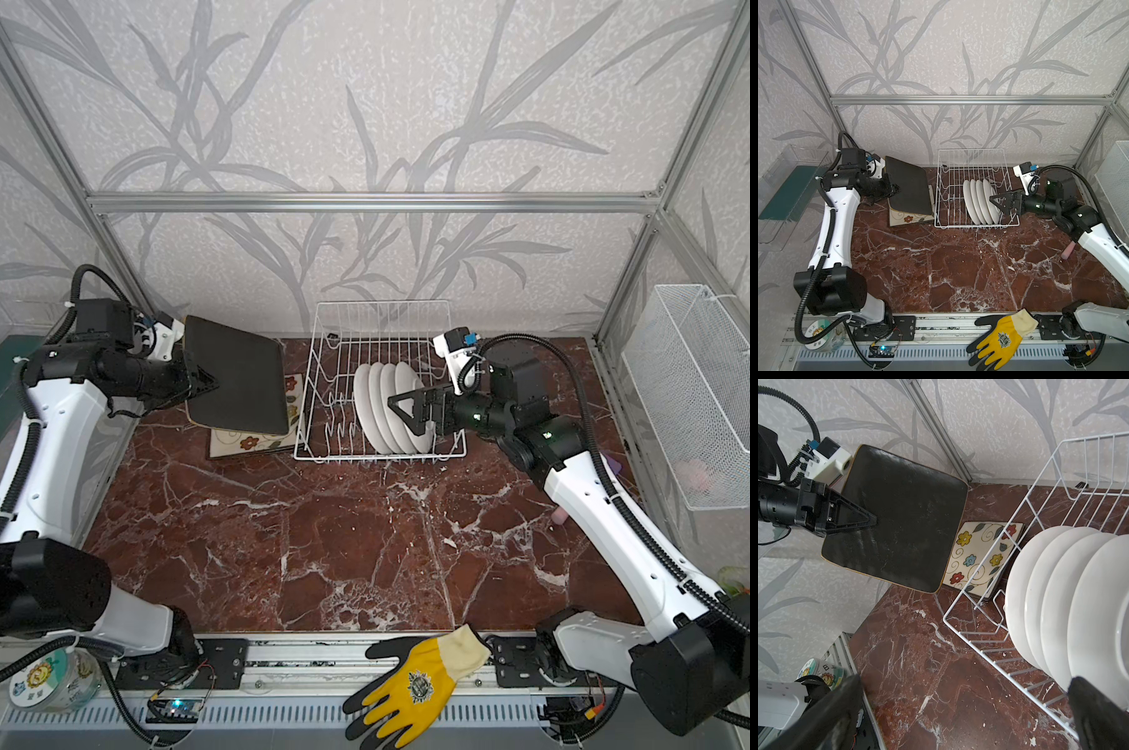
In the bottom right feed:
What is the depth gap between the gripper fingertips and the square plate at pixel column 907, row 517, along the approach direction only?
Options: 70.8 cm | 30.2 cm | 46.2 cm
30.2 cm
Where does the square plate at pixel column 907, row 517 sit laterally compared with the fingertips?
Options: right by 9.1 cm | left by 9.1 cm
left by 9.1 cm
